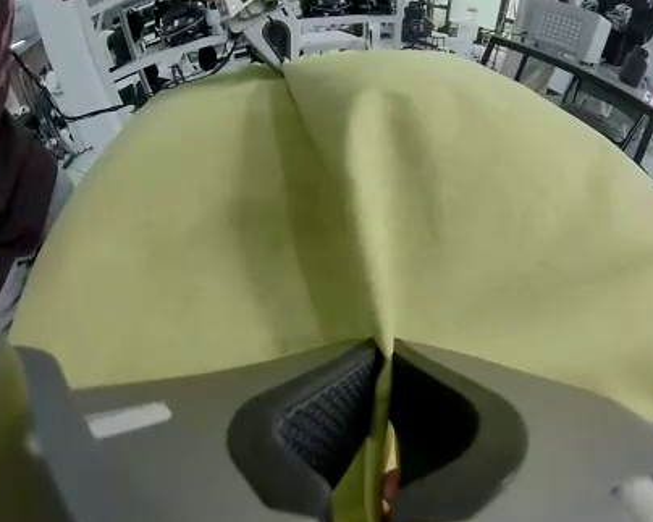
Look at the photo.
1. Could you estimate how far the spot at (x=553, y=62) is from the camera? Answer in inches. Leave out the unit.
23.1
2. Camera-to-spot at (x=388, y=13) range? Answer in inches. Leave out the unit.
43.4
3. What margin of depth does the spot at (x=214, y=28) have over the spot at (x=288, y=57)? Answer in inches. Leave out the unit.
27.9
4. Length of the straight line joining the spot at (x=388, y=13) and the spot at (x=214, y=28)? Answer in inches. Leave out the unit.
44.2
5. Figure out whether the spot at (x=560, y=57) or the spot at (x=257, y=21) is nearer the camera.
spot at (x=257, y=21)
6. distance the spot at (x=288, y=57) and the spot at (x=400, y=7)
Answer in inches. Leave out the unit.
62.2
